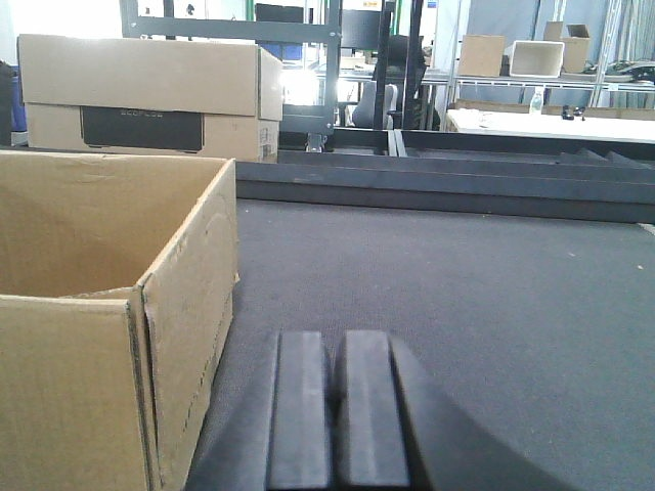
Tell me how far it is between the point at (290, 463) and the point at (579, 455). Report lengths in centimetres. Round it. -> 45 cm.
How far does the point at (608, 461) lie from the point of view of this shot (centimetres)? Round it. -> 43 cm.
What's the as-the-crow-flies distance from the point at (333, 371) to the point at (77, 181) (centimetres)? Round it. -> 55 cm.
